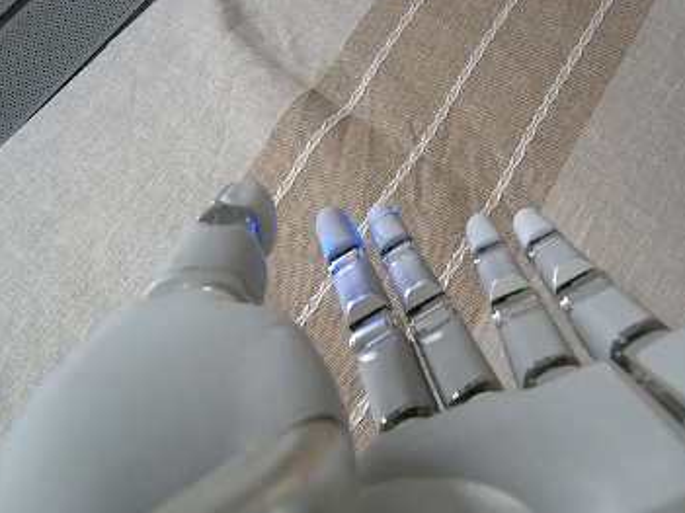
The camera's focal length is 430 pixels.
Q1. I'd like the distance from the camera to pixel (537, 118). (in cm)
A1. about 50.3 centimetres

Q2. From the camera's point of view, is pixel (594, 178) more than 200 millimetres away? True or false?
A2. true

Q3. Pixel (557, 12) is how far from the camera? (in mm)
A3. about 539 millimetres

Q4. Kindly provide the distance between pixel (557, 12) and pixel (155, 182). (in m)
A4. about 0.541 metres

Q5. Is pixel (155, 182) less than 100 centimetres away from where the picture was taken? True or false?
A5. true

